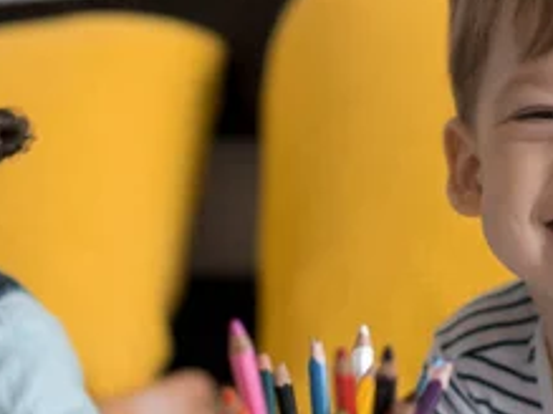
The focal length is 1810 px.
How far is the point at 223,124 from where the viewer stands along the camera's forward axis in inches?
77.4

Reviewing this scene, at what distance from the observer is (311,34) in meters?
1.74

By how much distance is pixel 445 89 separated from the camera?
1.63 metres

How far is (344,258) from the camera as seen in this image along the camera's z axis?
160cm

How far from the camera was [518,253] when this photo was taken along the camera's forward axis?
1.09 meters

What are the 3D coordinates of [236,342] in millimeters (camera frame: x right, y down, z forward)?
(-17, 58, 775)

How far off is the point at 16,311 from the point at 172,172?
1.87ft

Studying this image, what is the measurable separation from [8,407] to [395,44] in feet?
1.99

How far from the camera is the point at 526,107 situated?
1.09 m

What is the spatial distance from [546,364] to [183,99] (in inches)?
29.6

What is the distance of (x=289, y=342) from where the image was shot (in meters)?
1.63

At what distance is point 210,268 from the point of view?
2018 mm

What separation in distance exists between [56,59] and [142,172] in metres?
0.14

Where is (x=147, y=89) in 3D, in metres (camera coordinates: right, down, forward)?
(-0.13, -0.12, 1.83)

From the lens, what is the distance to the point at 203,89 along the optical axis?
1.90 metres

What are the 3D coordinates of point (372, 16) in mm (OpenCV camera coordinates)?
(88, -175, 1696)

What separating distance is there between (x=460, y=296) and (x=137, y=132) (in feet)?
1.39
